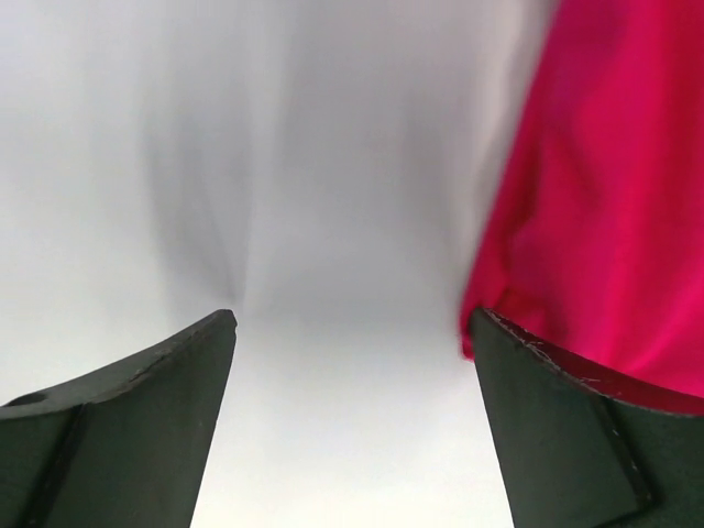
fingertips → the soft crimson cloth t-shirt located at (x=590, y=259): 8 cm
